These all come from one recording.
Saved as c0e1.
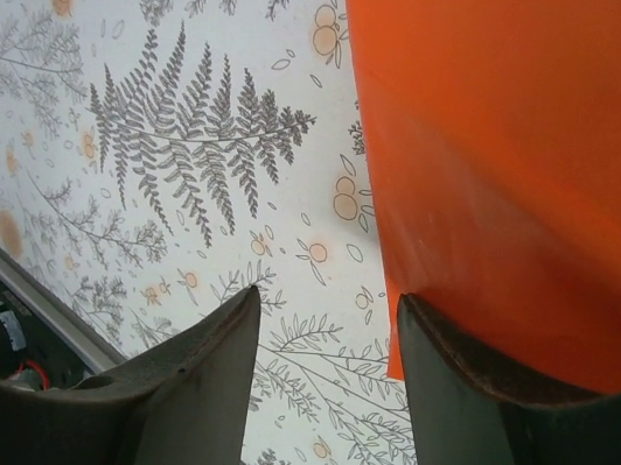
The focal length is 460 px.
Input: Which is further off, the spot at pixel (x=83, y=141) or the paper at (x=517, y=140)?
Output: the spot at pixel (x=83, y=141)
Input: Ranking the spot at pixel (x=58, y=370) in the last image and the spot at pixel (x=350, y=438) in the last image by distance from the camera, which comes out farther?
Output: the spot at pixel (x=58, y=370) in the last image
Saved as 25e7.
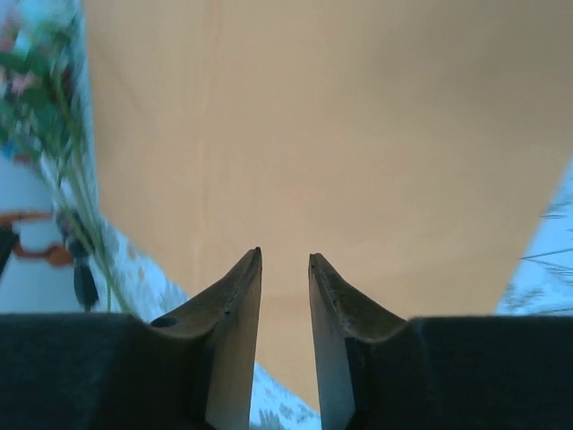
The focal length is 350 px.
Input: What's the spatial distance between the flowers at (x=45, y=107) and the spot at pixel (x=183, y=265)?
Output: around 13.3 in
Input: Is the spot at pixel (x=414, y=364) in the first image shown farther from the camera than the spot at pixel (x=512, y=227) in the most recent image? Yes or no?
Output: no
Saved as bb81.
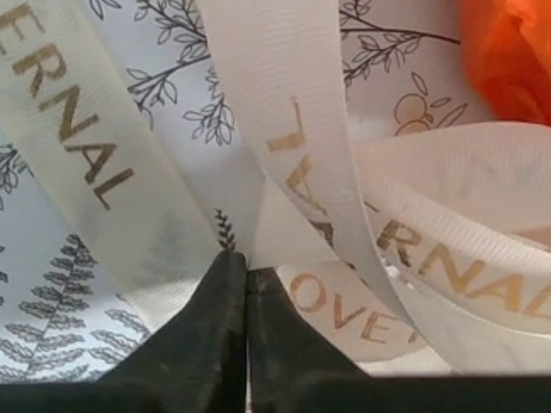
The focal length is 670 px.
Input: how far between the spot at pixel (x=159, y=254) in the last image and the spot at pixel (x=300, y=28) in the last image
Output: around 2.3 in
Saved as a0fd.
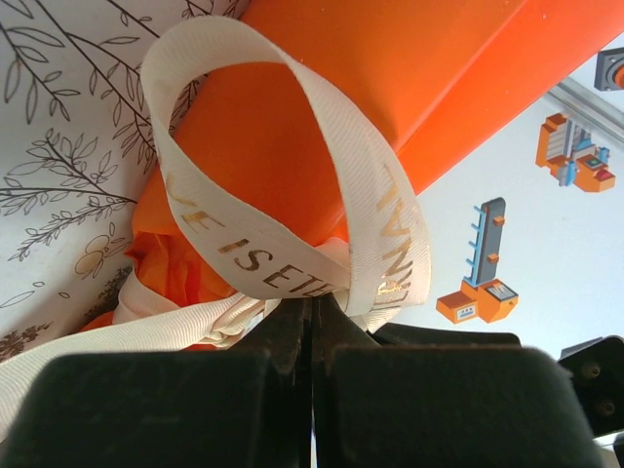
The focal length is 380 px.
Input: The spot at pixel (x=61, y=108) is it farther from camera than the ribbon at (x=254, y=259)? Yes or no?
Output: no
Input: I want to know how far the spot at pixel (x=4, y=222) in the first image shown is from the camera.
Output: around 15.3 in
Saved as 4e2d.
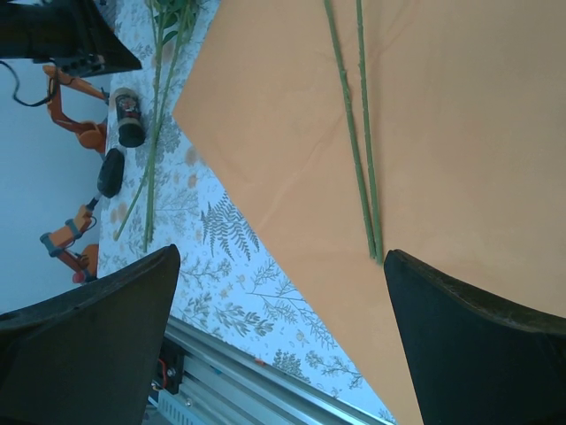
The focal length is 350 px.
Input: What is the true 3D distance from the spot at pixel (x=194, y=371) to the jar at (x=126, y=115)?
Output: around 17.3 in
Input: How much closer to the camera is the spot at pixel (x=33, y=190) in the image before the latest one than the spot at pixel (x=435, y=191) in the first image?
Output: 2.3 in
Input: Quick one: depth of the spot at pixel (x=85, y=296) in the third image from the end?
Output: around 5.7 in
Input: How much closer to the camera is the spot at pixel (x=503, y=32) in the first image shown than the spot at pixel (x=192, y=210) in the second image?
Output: 10.9 in
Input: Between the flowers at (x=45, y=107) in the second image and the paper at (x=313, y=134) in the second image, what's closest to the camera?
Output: the paper
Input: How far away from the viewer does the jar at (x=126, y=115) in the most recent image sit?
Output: around 24.0 in
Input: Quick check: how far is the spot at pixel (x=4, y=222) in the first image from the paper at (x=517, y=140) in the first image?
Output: around 16.0 in
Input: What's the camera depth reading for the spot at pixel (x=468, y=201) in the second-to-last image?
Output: around 28.7 in
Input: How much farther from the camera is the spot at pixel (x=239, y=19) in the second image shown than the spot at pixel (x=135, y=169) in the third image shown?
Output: 5.7 in
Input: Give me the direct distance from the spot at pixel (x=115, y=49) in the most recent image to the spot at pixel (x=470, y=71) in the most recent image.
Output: around 17.6 in
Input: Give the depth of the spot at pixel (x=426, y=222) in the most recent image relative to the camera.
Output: around 11.4 in
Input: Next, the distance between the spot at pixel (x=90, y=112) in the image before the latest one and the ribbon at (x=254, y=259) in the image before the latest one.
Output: around 2.1 in
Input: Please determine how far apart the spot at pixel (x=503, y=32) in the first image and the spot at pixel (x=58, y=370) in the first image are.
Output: around 15.0 in
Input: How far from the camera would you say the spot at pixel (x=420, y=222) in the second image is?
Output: around 8.8 in
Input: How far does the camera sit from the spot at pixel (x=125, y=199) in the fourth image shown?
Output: around 4.6 in
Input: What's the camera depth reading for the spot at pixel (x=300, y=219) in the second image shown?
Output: around 11.5 in
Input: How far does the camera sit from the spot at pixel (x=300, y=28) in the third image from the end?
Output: around 4.7 in
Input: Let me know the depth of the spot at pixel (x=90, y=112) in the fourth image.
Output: around 3.4 in
